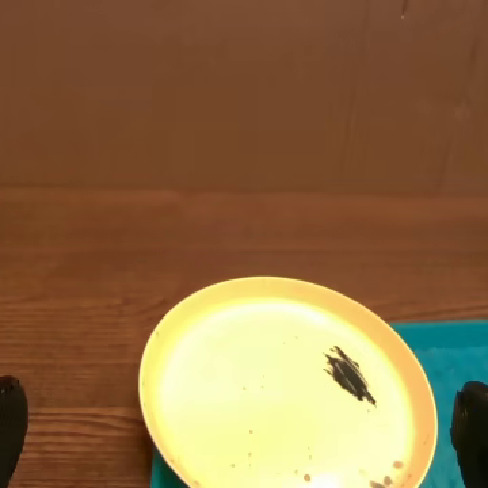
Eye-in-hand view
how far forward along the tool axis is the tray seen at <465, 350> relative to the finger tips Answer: Estimated 0.206 meters.
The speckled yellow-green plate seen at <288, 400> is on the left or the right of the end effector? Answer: Right, as far as I can tell.
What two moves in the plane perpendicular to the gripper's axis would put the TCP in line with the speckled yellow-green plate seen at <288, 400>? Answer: Go 0.031 meters to the right and 0.141 meters down.
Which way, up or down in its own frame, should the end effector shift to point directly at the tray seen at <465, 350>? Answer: In the tool frame, pointing straight at the tray seen at <465, 350> requires the gripper to move down.
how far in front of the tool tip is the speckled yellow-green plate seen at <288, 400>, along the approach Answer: About 0.139 meters along the axis.
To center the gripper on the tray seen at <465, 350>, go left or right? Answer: Right for the tray seen at <465, 350>.
